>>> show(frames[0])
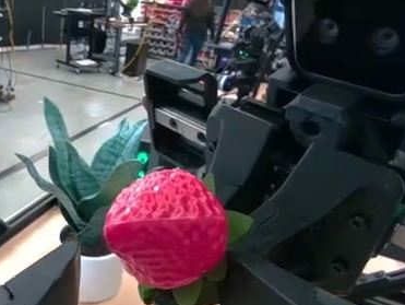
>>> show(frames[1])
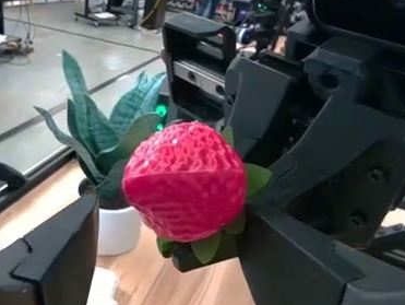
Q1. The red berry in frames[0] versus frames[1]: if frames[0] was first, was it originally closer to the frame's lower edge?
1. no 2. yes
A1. 2.

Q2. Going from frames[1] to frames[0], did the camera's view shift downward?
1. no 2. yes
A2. 1.

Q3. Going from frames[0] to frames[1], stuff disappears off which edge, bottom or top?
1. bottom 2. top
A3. 2.

